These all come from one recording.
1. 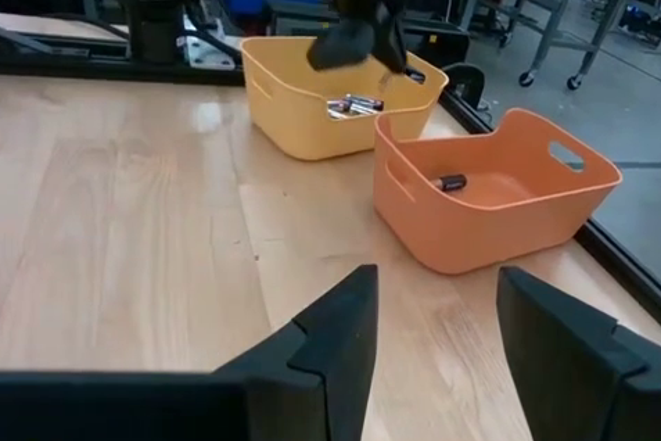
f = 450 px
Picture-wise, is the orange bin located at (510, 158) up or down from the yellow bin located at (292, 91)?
down

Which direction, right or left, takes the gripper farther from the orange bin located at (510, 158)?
left

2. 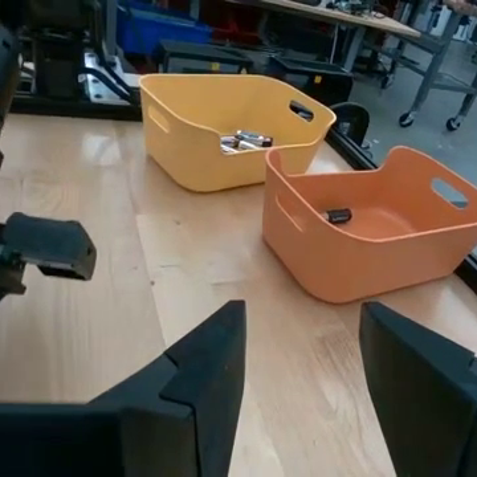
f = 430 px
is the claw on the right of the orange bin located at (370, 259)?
nope

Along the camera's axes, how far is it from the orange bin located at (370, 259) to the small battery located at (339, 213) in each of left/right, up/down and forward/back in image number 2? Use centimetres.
left 0.1 centimetres; up 4.2 centimetres; forward 12.9 centimetres

